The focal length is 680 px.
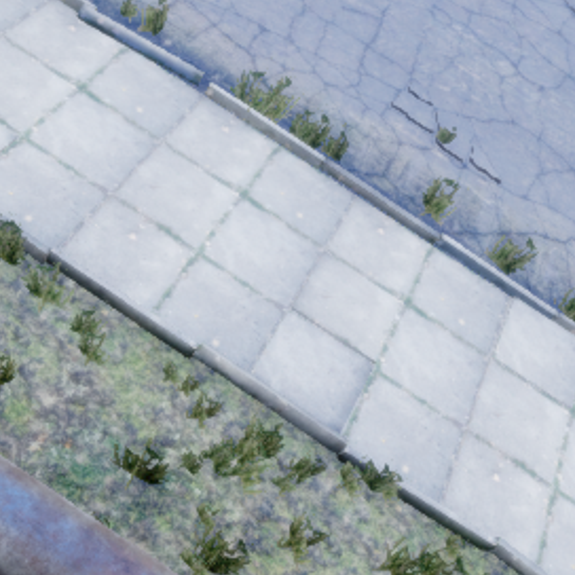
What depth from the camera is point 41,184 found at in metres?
6.15

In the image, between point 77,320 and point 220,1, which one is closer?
point 77,320

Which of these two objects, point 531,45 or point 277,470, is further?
point 531,45

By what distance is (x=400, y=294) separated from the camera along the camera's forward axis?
24.1 feet

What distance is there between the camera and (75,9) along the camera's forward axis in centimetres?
776

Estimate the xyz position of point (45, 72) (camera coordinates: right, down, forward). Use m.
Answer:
(-2.52, -2.16, 7.02)

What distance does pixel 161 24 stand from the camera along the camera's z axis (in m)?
8.14

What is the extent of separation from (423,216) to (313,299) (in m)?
2.14

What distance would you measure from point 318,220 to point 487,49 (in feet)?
16.7

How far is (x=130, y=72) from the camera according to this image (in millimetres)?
7566

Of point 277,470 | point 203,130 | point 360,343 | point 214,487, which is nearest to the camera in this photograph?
point 214,487

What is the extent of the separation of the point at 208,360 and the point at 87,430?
1243mm

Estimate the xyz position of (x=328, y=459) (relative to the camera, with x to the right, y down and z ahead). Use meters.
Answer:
(0.32, 1.49, 5.77)

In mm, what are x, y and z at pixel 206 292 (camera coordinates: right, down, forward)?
(-783, 79, 6252)

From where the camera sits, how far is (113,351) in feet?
17.9

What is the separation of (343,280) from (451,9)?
604 cm

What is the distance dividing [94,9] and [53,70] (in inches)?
39.0

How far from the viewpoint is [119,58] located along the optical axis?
7630 mm

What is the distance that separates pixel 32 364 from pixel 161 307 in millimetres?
1313

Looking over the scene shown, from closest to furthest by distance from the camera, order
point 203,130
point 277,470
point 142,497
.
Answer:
point 142,497 < point 277,470 < point 203,130

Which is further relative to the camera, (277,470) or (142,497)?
(277,470)

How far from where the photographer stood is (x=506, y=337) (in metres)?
7.61

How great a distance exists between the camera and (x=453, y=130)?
9080 mm
